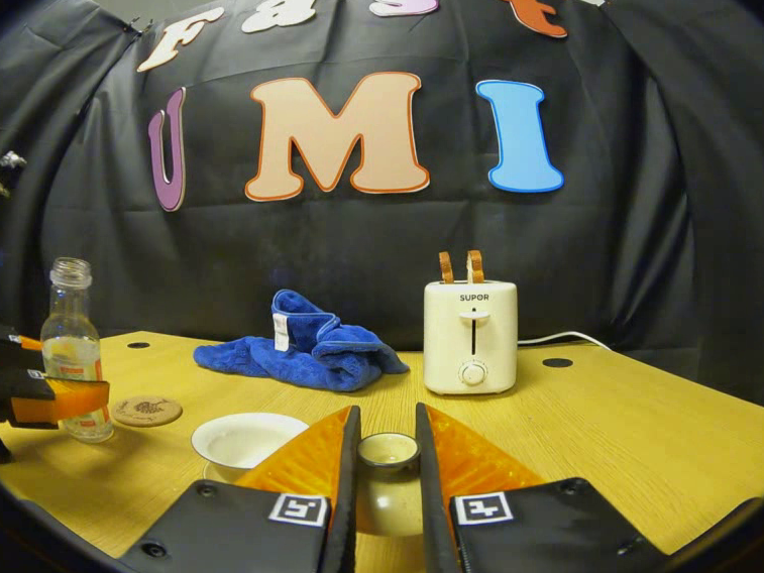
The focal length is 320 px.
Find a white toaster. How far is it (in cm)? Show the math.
Position in the image: (467, 336)
Opposite edges: (423, 337), (517, 337)
Apparent size = 517 − 423 = 94 px
True size ≈ 12.2 cm
Depth = focal length × true size ÷ apparent size = 320 × 12.2 ÷ 94 = 41.5 cm
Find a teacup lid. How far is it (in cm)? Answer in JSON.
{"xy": [389, 493], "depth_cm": 8.9}
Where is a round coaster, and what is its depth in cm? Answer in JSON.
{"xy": [145, 410], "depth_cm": 27.2}
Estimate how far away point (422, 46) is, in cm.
60.6
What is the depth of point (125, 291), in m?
0.67
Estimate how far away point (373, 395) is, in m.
0.42
